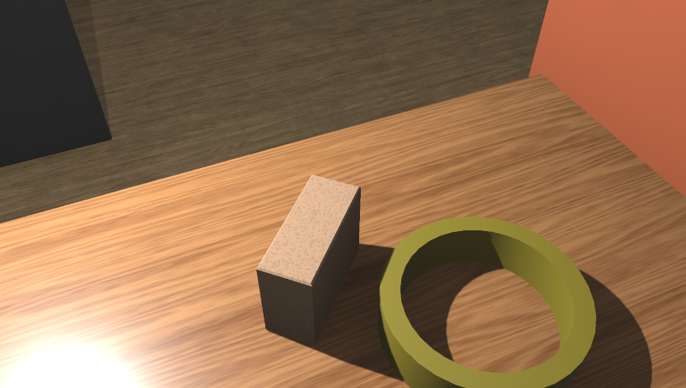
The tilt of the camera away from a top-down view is 45°.
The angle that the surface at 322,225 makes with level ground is 0°.
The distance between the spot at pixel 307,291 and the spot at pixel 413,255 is 2.5 inches.
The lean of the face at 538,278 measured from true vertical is 0°.
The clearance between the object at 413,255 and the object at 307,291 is 0.8 inches.
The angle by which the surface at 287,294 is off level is 90°.
